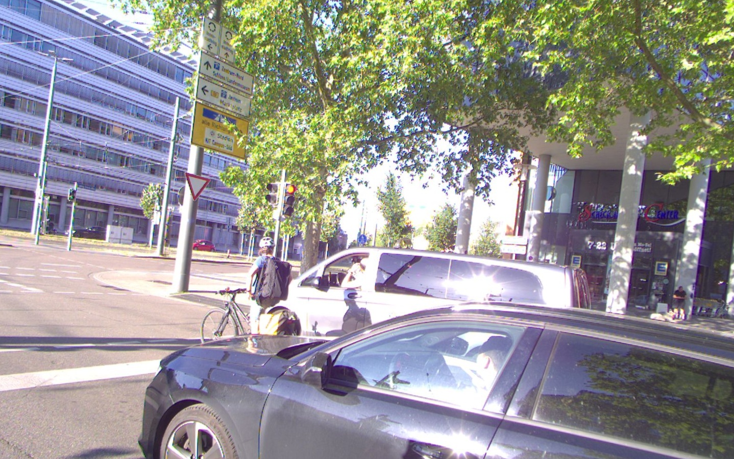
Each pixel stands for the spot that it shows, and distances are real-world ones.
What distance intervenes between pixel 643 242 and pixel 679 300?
233 inches

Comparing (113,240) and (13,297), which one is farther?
(113,240)

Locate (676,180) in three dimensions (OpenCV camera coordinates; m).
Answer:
(7.07, -1.06, 11.95)

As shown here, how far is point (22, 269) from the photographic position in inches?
612

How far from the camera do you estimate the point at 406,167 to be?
72.0 ft

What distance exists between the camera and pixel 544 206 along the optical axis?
35.8m

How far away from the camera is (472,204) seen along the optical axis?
3104 cm

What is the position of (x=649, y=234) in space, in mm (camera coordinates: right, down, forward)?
(17526, 327, 32178)

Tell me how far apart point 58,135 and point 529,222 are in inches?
2048

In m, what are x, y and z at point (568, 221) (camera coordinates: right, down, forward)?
(15.30, -0.55, 39.10)

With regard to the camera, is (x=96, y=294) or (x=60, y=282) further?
(x=60, y=282)

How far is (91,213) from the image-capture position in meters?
62.1

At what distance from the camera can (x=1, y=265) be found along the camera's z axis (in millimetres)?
15694

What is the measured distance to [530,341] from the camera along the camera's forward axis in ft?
6.76

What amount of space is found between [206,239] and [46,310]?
72083mm

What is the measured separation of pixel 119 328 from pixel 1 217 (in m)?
57.6

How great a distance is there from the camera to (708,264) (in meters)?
33.9

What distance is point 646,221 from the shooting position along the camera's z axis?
36.5m

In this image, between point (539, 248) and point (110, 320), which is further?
point (539, 248)

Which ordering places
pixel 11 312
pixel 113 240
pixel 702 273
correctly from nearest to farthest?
pixel 11 312, pixel 702 273, pixel 113 240

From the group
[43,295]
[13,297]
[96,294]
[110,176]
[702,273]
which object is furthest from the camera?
[110,176]

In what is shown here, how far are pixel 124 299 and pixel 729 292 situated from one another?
35670mm

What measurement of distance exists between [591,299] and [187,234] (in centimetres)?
7421
